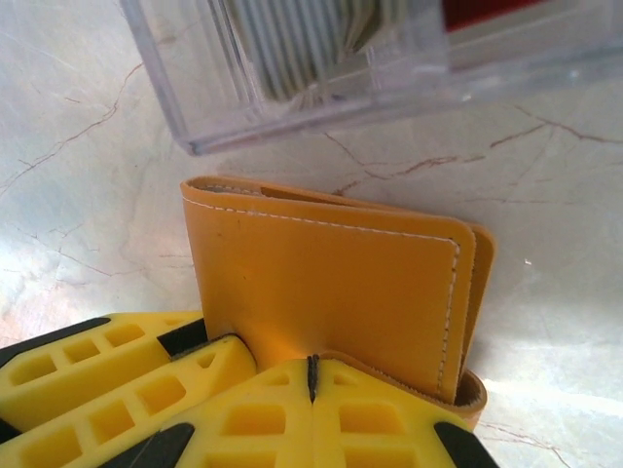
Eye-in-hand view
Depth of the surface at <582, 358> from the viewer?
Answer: Approximately 8.7 cm.
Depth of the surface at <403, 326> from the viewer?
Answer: Approximately 8.3 cm.
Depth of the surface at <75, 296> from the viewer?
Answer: Approximately 18.1 cm.
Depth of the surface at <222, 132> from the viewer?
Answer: Approximately 10.1 cm.
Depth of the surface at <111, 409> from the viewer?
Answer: Approximately 8.9 cm.
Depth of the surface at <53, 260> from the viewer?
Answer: Approximately 17.4 cm.
